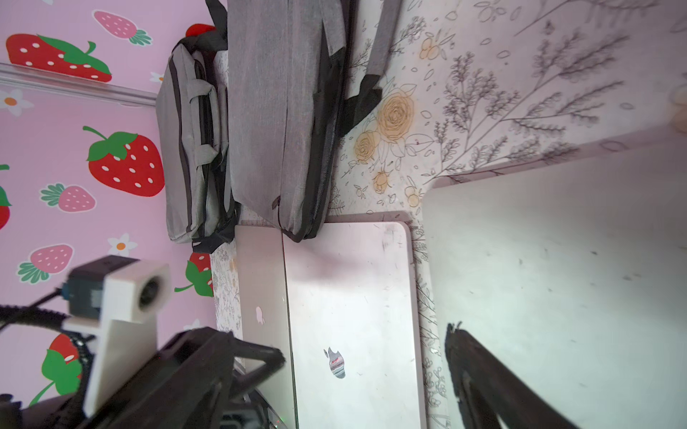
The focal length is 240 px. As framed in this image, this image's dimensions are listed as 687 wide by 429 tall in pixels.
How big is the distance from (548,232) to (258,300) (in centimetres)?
42.9

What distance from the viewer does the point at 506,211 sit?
0.510 feet

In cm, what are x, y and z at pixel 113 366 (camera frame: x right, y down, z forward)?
(-14.0, 9.0, 14.9)

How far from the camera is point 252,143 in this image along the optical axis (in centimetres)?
37.4

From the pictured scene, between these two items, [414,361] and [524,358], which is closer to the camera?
[524,358]

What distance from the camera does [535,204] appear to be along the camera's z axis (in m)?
0.144

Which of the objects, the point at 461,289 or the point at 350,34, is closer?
the point at 461,289

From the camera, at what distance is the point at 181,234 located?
0.588 metres

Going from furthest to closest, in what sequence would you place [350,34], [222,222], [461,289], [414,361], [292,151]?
[222,222] → [292,151] → [350,34] → [414,361] → [461,289]

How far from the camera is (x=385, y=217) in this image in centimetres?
23.0

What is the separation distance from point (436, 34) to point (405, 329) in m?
0.221

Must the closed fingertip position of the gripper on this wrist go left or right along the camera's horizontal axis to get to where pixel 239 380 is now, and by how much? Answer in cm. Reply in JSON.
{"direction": "left", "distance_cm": 6.8}

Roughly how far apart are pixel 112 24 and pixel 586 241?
821mm

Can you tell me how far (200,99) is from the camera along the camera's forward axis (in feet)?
1.670

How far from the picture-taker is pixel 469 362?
2.91 inches

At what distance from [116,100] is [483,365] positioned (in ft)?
3.264

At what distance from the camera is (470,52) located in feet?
0.542

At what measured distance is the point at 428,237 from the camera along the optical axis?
0.197 meters

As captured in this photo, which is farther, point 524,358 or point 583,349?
point 524,358

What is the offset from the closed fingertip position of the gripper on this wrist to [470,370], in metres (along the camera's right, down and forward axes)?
(0.040, -0.005, -0.022)

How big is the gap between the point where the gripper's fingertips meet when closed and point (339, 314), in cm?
18.3

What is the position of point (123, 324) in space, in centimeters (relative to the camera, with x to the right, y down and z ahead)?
(-13.8, 6.8, 15.4)

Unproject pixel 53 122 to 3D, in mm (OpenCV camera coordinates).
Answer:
(-734, -209, 617)

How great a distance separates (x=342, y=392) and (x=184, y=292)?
0.688 metres

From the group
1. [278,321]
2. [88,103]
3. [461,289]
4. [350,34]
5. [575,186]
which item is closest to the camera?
[575,186]

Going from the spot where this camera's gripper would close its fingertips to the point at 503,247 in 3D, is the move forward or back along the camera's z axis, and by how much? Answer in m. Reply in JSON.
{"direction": "forward", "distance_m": 0.063}

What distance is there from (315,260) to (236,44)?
35.6cm
